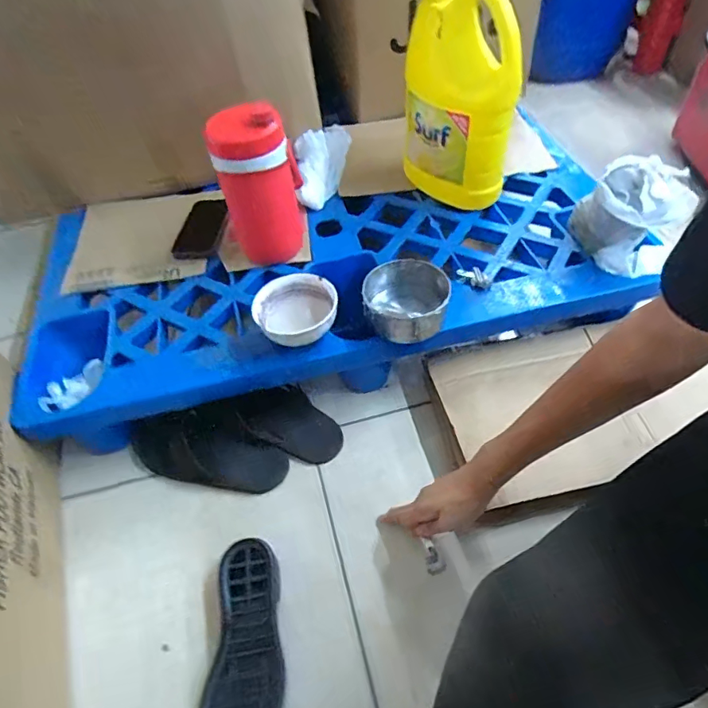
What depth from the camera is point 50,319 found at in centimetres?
74.8

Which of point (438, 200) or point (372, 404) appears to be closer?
point (372, 404)

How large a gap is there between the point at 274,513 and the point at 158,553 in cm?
16.6

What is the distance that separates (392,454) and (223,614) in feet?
1.05

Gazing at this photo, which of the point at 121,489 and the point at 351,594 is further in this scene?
the point at 121,489

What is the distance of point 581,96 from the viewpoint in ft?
4.94

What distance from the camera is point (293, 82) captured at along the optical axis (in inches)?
52.47

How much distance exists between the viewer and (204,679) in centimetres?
53.3

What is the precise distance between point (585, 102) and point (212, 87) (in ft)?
3.63

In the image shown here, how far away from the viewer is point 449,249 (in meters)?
0.79

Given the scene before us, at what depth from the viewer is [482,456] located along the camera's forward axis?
54.9 cm

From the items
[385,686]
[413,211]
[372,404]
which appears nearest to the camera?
[385,686]

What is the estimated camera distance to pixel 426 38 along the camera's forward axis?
2.390 feet

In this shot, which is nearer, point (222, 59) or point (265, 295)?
point (265, 295)

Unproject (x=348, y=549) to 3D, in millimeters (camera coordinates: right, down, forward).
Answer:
(-7, 269, 639)

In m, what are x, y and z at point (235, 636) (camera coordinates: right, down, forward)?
(-0.140, 0.335, 0.545)

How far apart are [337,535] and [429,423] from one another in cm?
22.9

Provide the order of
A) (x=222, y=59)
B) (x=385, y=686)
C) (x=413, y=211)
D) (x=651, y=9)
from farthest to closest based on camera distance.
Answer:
1. (x=651, y=9)
2. (x=222, y=59)
3. (x=413, y=211)
4. (x=385, y=686)

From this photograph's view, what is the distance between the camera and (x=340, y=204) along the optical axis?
0.91 m

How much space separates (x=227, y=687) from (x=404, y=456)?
377 mm

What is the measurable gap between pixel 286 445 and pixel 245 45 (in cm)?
89.9

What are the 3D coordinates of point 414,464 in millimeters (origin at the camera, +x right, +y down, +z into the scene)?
(94, 172, 722)

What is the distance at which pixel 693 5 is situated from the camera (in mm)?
1325
